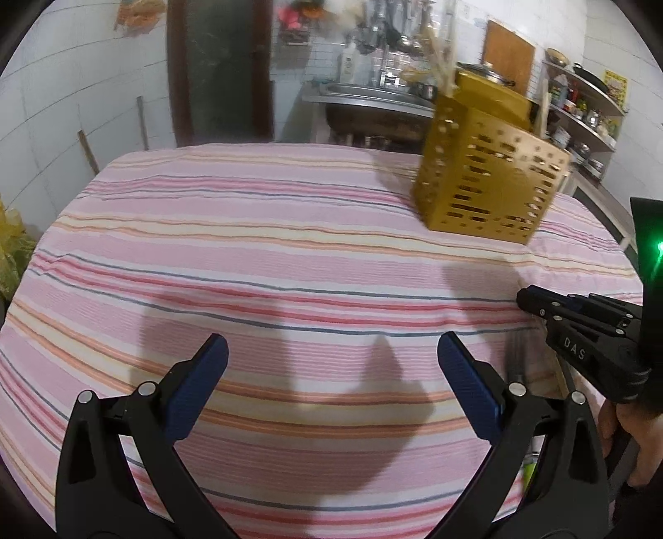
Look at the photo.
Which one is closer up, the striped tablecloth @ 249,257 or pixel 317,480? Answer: pixel 317,480
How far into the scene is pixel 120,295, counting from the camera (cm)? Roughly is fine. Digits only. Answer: 15
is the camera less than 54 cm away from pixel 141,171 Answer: Yes
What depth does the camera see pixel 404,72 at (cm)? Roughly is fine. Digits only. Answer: 105
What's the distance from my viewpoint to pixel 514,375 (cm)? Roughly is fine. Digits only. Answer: 13
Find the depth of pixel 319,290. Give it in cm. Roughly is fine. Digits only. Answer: 18
